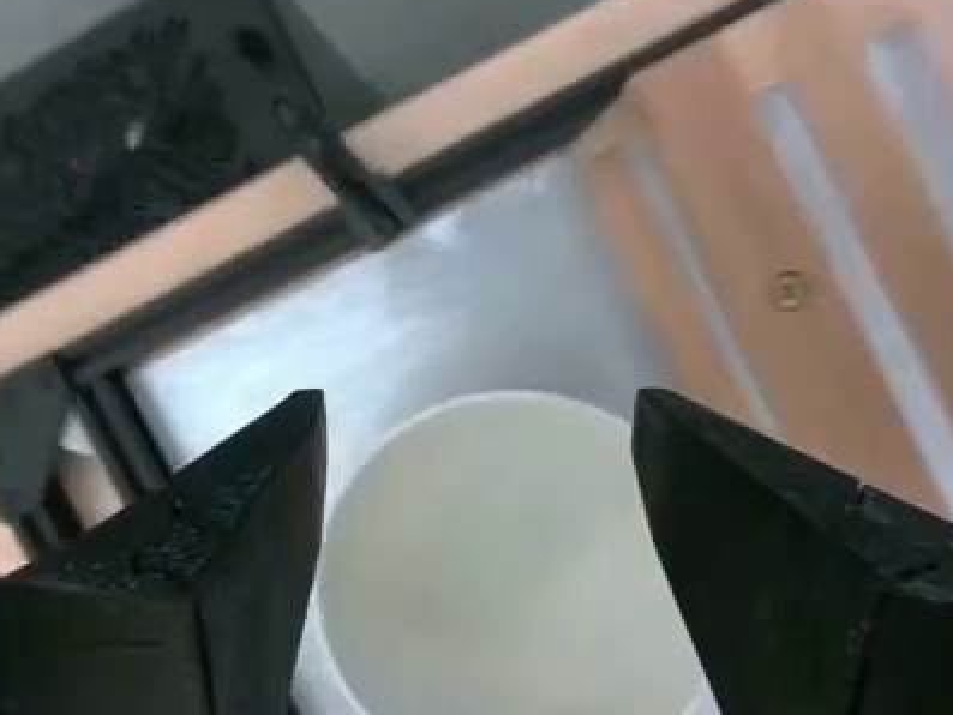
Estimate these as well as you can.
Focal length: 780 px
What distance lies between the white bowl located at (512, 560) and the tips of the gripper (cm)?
26.5
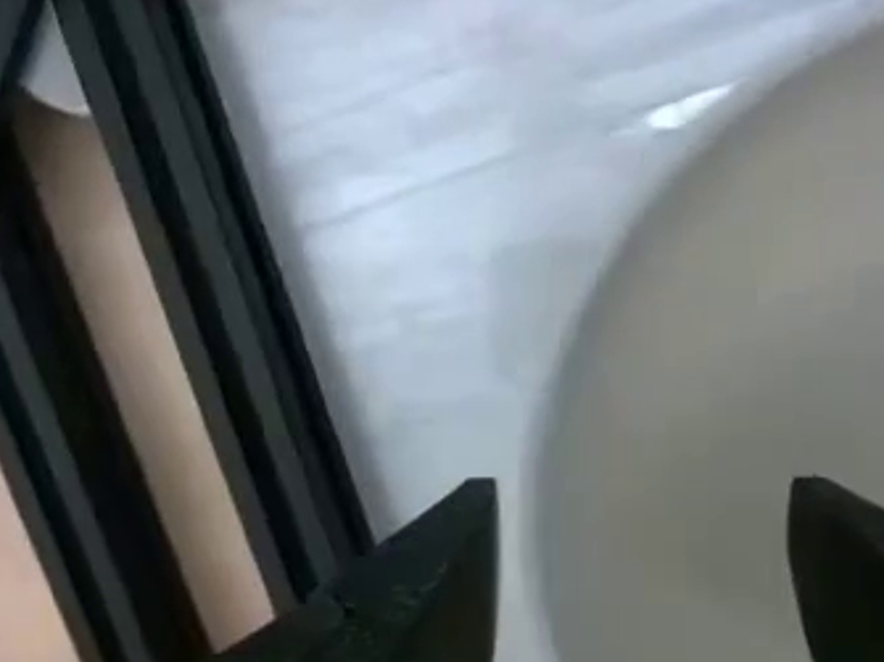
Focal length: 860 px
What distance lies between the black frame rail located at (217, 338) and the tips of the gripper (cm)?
12.5
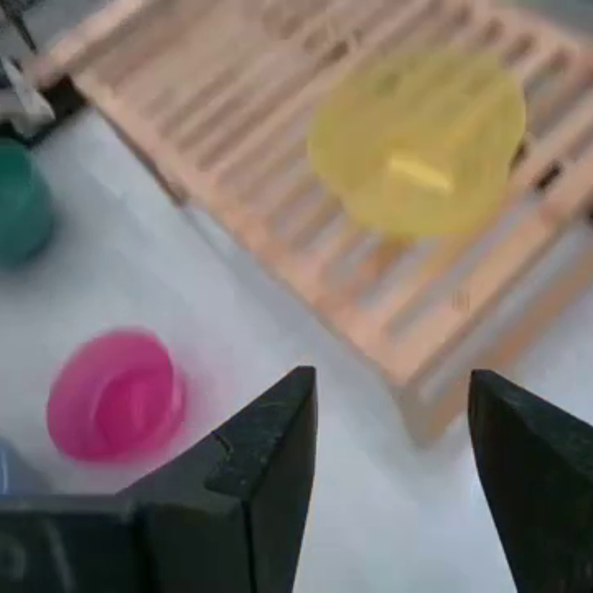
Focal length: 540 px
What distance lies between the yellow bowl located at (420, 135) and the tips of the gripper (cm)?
23.5
